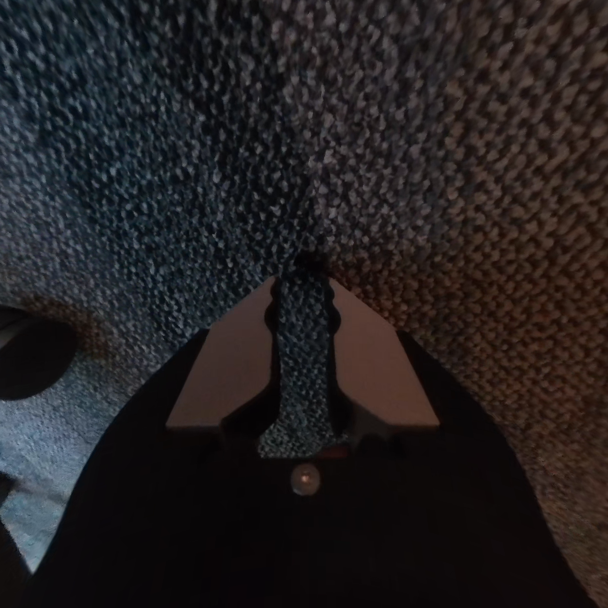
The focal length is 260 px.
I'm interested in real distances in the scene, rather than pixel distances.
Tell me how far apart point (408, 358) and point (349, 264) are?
0.077m

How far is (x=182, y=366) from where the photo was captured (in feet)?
0.260

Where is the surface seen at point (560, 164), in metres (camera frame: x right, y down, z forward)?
(0.112, -0.061, 0.112)

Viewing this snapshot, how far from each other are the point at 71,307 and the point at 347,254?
214 millimetres

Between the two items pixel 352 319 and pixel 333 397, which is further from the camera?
pixel 352 319

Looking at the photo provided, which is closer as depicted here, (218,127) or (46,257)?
(218,127)

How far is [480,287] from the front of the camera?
14.2 cm

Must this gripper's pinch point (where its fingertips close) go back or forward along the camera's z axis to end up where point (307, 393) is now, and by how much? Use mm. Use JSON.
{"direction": "forward", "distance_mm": 48}

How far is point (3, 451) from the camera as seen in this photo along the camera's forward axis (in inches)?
13.38

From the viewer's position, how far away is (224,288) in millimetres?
168

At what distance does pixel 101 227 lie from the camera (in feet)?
0.527

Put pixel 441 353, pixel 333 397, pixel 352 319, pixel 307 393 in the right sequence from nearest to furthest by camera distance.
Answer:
1. pixel 333 397
2. pixel 352 319
3. pixel 441 353
4. pixel 307 393

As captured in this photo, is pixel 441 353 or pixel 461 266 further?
pixel 441 353

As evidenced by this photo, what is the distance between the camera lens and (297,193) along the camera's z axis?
0.439 ft

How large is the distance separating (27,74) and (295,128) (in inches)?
5.39

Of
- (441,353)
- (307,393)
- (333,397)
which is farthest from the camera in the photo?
(307,393)

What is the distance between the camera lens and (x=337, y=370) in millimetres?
78

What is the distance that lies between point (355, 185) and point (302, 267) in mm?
53

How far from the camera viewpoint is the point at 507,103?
0.344ft

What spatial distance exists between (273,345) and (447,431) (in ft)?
0.180

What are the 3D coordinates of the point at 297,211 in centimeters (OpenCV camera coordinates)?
(-0.4, -5.0, 13.8)

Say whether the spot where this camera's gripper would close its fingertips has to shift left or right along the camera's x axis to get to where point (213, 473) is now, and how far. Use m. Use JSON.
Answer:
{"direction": "left", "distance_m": 0.017}

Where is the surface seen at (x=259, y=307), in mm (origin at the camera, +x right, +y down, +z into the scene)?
(-19, 1, 107)

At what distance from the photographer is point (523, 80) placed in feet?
0.331

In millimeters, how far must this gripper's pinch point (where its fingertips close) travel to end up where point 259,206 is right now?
48

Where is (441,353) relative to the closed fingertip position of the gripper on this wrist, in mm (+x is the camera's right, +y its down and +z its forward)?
(89, 46, 12)

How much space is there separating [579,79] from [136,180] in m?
0.207
